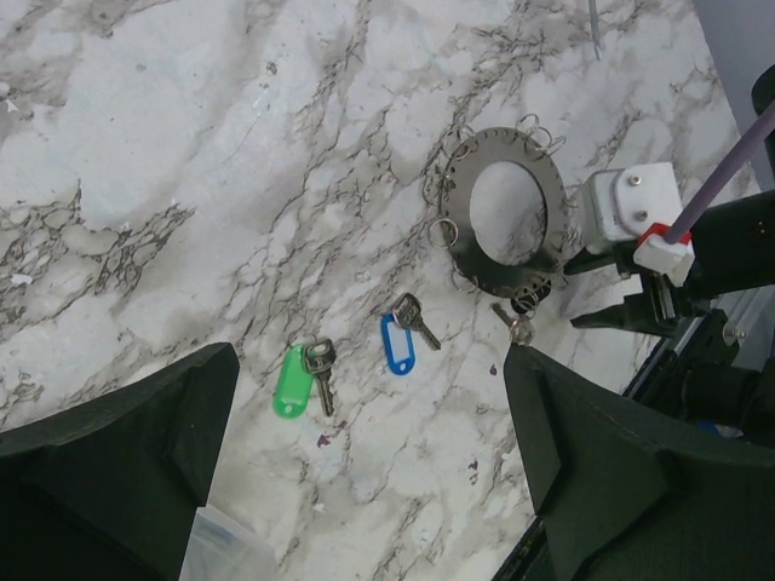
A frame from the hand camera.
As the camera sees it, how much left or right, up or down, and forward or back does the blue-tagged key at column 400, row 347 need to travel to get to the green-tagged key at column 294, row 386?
0.069 metres left, 0.021 metres down, 0.038 metres back.
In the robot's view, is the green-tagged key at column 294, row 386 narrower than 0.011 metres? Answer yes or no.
No.
